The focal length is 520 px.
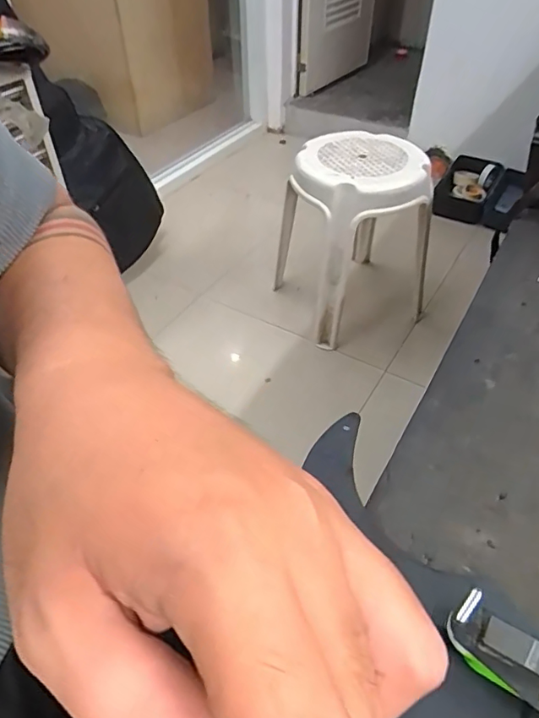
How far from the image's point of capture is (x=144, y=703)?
119 millimetres

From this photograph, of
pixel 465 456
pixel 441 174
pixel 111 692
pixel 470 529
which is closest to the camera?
pixel 111 692

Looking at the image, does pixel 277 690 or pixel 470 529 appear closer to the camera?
pixel 277 690

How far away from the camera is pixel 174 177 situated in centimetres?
236.3

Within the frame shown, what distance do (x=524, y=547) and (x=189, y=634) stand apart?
0.182 m

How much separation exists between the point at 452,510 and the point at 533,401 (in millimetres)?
92

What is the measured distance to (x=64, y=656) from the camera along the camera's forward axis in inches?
4.70

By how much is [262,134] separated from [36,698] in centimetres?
239.2

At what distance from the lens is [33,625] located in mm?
122

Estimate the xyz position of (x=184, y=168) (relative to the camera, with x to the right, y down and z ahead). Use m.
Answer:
(-0.385, -0.863, 2.337)

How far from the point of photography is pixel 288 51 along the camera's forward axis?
2125 millimetres

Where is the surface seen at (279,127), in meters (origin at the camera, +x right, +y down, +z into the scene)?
(0.045, -1.070, 2.380)

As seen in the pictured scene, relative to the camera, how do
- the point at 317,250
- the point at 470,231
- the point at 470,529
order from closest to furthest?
1. the point at 470,529
2. the point at 317,250
3. the point at 470,231

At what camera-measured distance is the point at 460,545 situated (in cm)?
23.4

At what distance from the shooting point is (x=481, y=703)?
0.183m

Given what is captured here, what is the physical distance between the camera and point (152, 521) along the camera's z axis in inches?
4.67

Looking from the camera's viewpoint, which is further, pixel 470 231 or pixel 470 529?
pixel 470 231

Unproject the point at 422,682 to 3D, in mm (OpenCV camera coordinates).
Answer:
(40, 85, 135)

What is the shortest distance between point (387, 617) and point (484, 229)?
6.724 feet

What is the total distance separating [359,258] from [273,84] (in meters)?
1.017

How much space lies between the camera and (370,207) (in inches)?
45.73

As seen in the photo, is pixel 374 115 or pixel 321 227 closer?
pixel 321 227

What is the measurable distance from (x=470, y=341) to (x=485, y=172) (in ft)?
7.009
